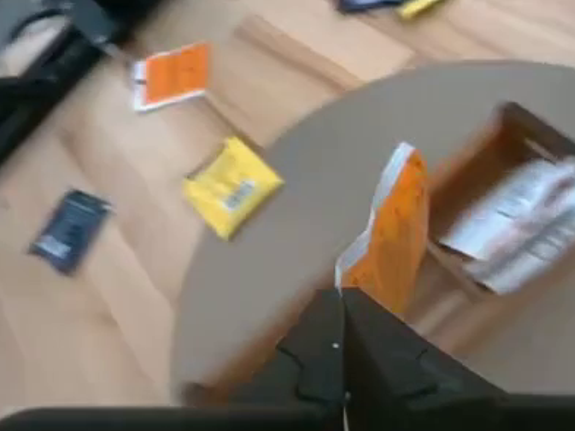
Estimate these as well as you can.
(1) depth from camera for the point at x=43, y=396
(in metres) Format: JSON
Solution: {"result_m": 0.389}
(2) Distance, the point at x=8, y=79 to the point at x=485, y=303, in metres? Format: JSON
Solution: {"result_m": 0.514}
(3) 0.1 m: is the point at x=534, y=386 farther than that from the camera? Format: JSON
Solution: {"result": true}
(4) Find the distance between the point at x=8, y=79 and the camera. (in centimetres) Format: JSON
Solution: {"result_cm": 50.5}
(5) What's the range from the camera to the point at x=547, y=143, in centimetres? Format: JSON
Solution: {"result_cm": 23.1}
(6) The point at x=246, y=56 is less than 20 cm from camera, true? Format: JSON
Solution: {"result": false}
